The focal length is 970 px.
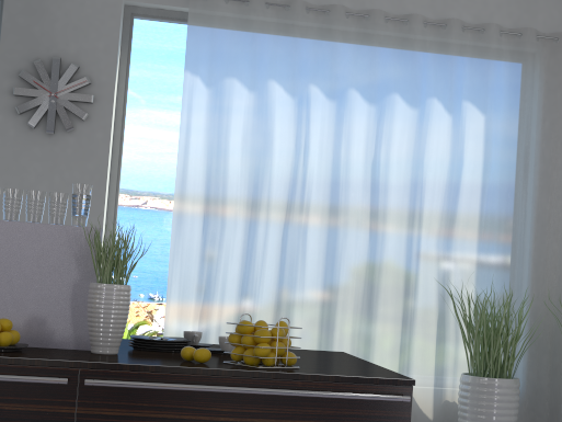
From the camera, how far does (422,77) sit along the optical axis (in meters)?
6.83

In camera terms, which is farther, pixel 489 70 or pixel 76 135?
pixel 489 70

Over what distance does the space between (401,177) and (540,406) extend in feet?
6.23

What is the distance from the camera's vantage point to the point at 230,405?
3.14 m

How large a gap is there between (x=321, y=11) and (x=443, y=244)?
1.84 meters

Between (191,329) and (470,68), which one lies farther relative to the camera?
(470,68)

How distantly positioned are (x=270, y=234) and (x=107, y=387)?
361 centimetres

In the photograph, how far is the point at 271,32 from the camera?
6.77 metres

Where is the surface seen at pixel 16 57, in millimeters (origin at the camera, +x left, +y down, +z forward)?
(1714, -997, 6440)

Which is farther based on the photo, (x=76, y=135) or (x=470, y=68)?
(x=470, y=68)

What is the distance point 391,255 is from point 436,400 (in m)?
1.05

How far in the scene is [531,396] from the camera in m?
6.81

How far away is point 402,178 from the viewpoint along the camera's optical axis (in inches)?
266

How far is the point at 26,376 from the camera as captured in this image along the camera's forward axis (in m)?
3.03

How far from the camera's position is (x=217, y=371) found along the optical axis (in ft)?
10.3

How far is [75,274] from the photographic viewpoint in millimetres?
3571

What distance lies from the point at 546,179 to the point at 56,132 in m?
3.42

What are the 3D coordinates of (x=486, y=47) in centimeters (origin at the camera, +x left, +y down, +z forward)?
(-147, -117, 689)

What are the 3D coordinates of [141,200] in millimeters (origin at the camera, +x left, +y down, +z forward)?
(954, -75, 6748)

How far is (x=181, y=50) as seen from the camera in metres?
6.86

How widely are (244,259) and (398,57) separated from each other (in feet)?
5.90
